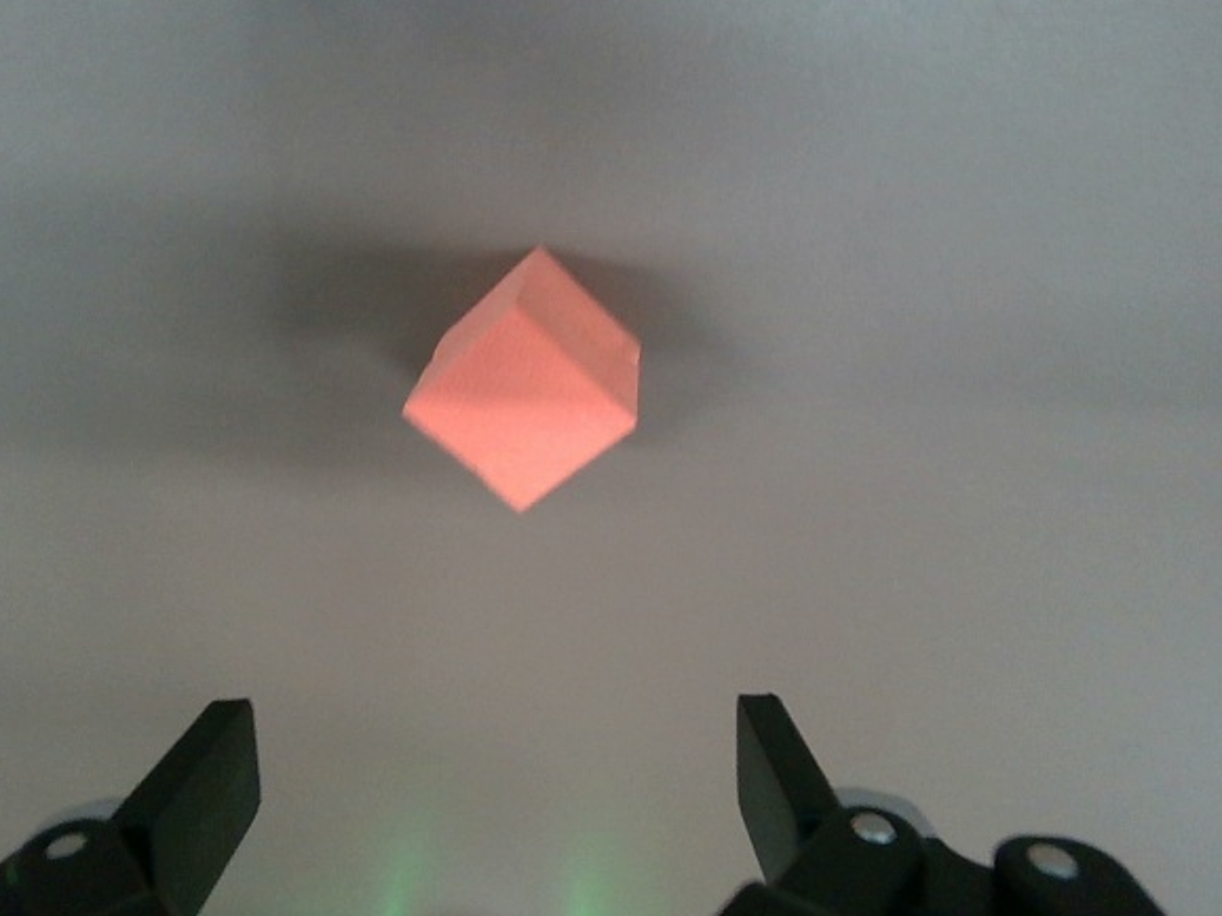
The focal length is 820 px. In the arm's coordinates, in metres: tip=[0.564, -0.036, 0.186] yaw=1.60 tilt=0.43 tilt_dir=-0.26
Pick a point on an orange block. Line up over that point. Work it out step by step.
Orange block: at (524, 378)
Spot straight below the gripper: (565, 391)
Error right in the picture ≈ -0.014 m
Error up in the picture ≈ 0.004 m
Picture right, in the arm's axes = (cos(yaw), sin(yaw)) = (cos(1.60), sin(1.60)) = (-0.029, 1.000)
Picture up, in the arm's axes = (-sin(yaw), cos(yaw)) = (-1.000, -0.029)
Move = error right × picture right + error up × picture up = -0.014 × (-0.029, 1.000) + 0.004 × (-1.000, -0.029) = (-0.004, -0.014) m
New position = tip + move = (0.564, -0.036) + (-0.004, -0.014) = (0.560, -0.050) m
Length of the move = √((-0.004)² + (-0.014)²) = 0.015 m
Lined up to begin with (within 0.02 m)? 0.015 < 0.02, so yes
